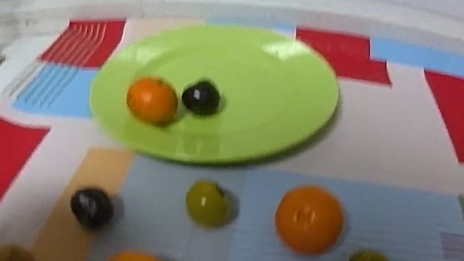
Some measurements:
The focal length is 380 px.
### If the orange at pixel (307, 215) gets towed away from the middle of the image, which side goes last, right or left?
(1) left
(2) right
1

### Trimming a strip off just one side edge, which side, left or right, would you crop to cut out the orange at pixel (307, 215) but keep the dark fruit at pixel (92, 207)?
(1) right
(2) left
1

